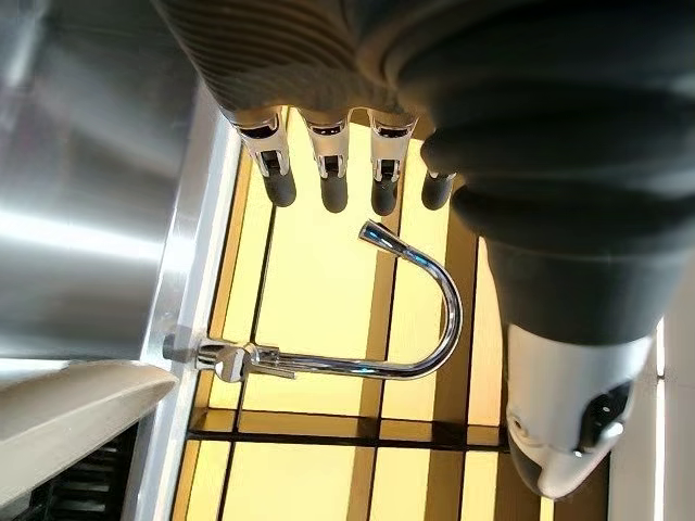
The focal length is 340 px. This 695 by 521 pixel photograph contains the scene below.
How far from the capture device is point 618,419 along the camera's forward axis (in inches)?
2.99

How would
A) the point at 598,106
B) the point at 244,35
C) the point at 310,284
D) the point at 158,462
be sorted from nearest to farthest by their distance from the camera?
the point at 598,106 < the point at 244,35 < the point at 158,462 < the point at 310,284

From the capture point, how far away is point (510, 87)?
1.99 inches

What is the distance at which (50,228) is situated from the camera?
0.392 meters

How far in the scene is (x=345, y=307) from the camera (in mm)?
781

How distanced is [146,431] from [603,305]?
1.672 ft

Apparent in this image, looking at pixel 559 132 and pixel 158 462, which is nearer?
pixel 559 132

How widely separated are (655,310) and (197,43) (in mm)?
106

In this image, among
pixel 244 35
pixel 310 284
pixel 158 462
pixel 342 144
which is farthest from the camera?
pixel 310 284

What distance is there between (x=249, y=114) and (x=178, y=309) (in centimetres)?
39.2

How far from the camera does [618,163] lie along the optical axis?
0.163ft

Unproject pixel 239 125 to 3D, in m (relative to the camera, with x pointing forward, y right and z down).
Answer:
(0.110, -0.037, -0.050)

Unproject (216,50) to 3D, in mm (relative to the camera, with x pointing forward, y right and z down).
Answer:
(74, -30, -50)

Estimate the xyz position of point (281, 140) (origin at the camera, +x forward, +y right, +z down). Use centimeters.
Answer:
(13.6, -2.9, -5.6)

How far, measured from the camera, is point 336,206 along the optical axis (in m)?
0.206

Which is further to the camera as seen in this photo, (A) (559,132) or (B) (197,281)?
(B) (197,281)

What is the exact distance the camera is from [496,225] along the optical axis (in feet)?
0.215

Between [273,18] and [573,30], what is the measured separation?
52mm

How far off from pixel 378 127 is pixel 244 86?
74mm

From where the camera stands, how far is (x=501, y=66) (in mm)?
49

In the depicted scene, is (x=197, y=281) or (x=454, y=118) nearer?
(x=454, y=118)

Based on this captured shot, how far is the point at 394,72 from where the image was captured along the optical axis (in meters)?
0.062
